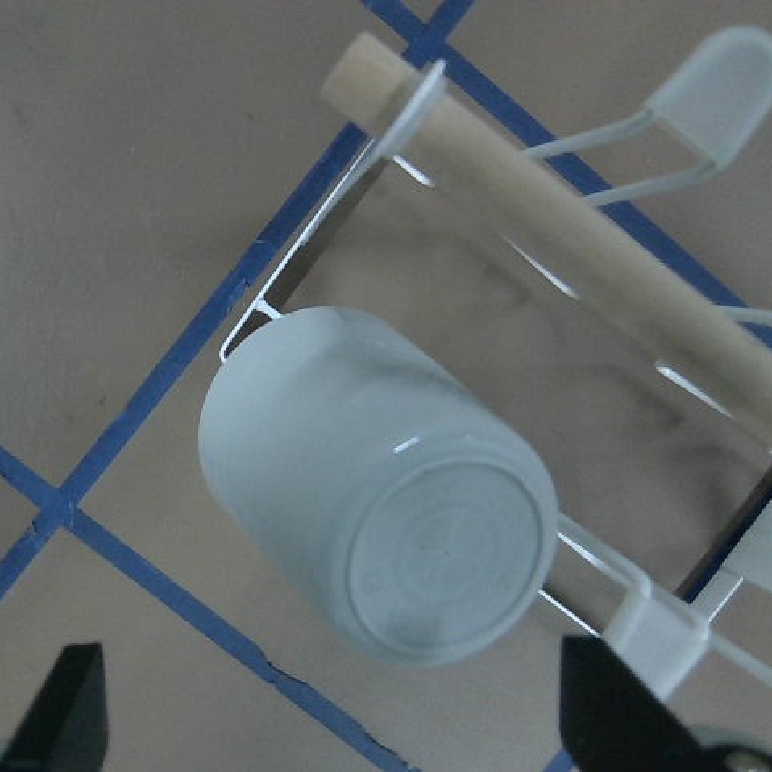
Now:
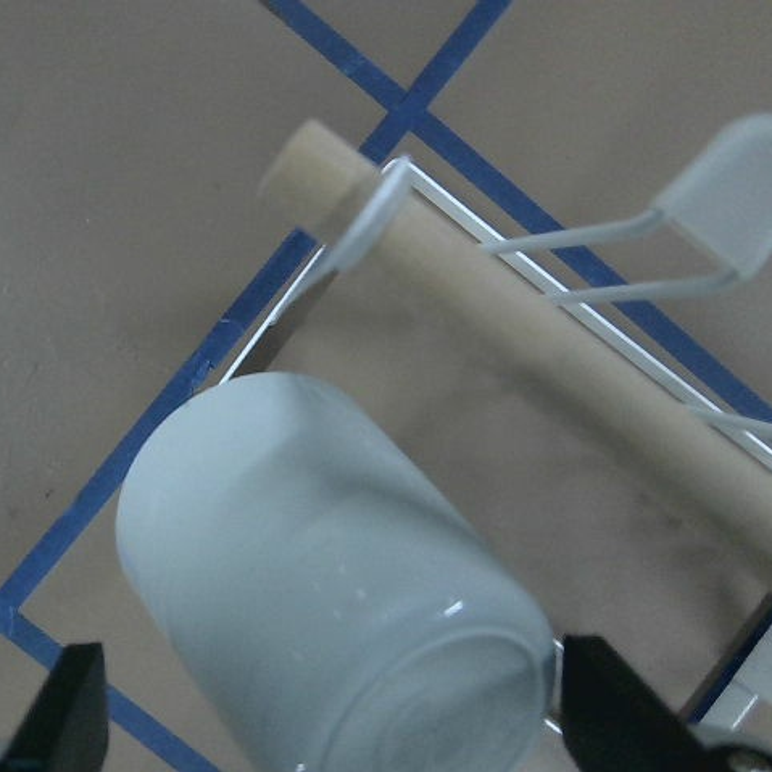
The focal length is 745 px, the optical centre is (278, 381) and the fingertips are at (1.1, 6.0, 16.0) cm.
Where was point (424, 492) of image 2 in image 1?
[448, 378]
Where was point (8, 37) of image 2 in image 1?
out of view
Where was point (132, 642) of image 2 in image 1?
[181, 533]
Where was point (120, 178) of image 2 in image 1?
[162, 109]
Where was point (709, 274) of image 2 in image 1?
[691, 167]
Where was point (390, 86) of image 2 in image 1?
[411, 19]
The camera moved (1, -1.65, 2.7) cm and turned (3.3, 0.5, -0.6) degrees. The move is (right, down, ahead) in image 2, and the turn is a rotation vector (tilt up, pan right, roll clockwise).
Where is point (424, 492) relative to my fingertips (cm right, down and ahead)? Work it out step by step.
Match in image 1: (448, 378)
Lens distortion: small
Without the rotation = (448, 378) rotated by (-3.3, -0.5, 0.6) degrees = (441, 423)
Parallax in y = 423 - 492 = -69 px
Pixels from centre = 423 - 381 = 42 px
Depth = (focal length * move down - pixels from centre * move ahead) / parallax = (745 * (-1.65) - 42 * 2.7) / (-69) = (-1229.25 - 113.4) / (-69) = -1342.65 / (-69) = 19.5 cm
Right of the camera = (x - centre x) * depth / focal length = (424 - 278) * 19.5 / 745 = 3.8 cm
Down from the camera = (y - centre y) * depth / focal length = (492 - 381) * 19.5 / 745 = 2.9 cm
Offset = (right, down, depth) - fingertips = (3.8, 2.9, 19.5) - (1.1, 6.0, 16.0) = (2.7, -3.1, 3.5) cm
If I closed now, would that point be between the fingertips? no
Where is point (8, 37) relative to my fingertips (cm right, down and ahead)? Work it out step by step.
Match in image 1: out of view, so can't triangulate
Depth by eye ≈ 26.8 cm
Right of the camera = (x - centre x) * depth / focal length = (8 - 278) * 26.8 / 745 = -9.7 cm
Down from the camera = (y - centre y) * depth / focal length = (37 - 381) * 26.8 / 745 = -12.4 cm
Offset = (right, down, depth) - fingertips = (-9.7, -12.4, 26.8) - (1.1, 6.0, 16.0) = (-10.8, -18.4, 10.8) cm
If I closed now, would that point be between the fingertips? no
